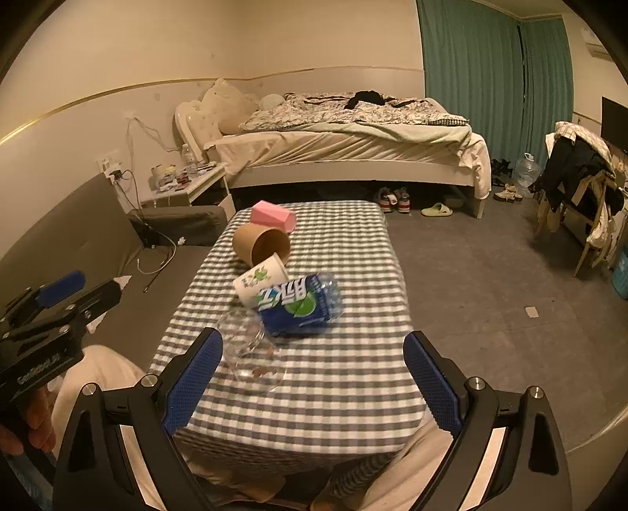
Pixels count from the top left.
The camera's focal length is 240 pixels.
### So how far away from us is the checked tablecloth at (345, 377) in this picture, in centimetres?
28 centimeters

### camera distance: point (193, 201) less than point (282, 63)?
yep

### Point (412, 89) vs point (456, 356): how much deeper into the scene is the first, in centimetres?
135 centimeters

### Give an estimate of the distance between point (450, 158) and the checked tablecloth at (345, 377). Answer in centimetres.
152 centimeters

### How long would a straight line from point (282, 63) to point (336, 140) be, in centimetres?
182 centimeters

